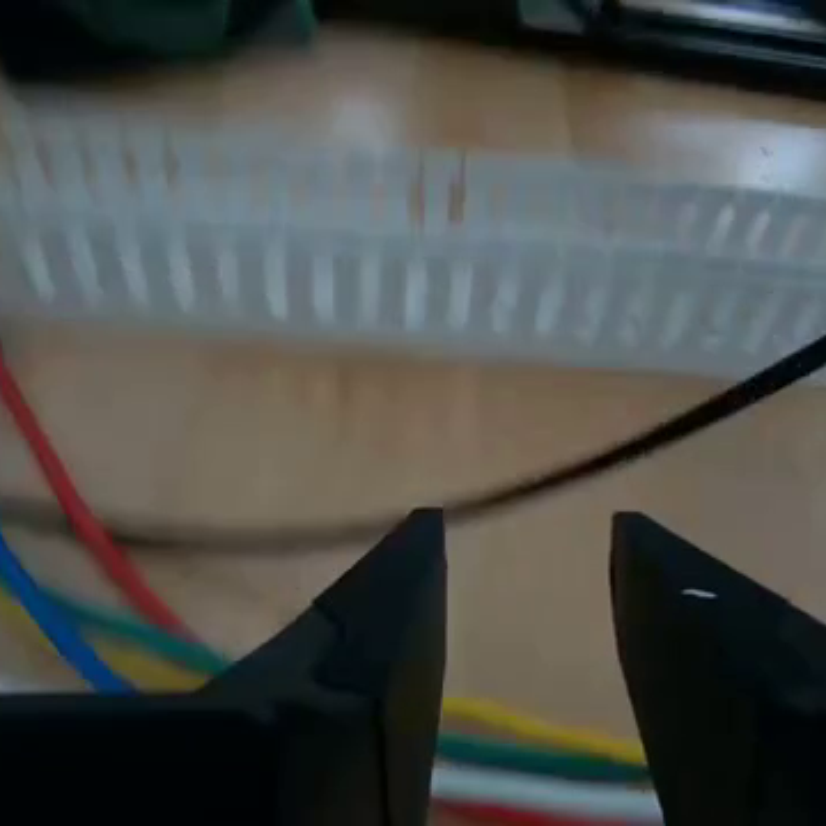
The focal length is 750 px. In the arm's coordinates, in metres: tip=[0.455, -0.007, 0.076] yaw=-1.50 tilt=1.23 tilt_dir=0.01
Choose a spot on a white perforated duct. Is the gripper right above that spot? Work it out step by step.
White perforated duct: pixel (510, 253)
Spot straight below the gripper: (437, 767)
Error right in the image ≈ 0.012 m
Error up in the image ≈ 0.129 m
Image right, in the arm's axes = (cos(yaw), sin(yaw)) = (cos(-1.50), sin(-1.50)) = (0.071, -0.997)
Image up, in the arm's axes = (-sin(yaw), cos(yaw)) = (0.997, 0.071)
Move = error right × image right + error up × image up = 0.012 × (0.071, -0.997) + 0.129 × (0.997, 0.071) = (0.129, -0.003) m
New position = tip + move = (0.455, -0.007) + (0.129, -0.003) = (0.584, -0.010) m
Distance to move = √(0.129² + (-0.003)²) = 0.129 m
Lined up (within 0.02 m)? 0.129 ≥ 0.02, so no
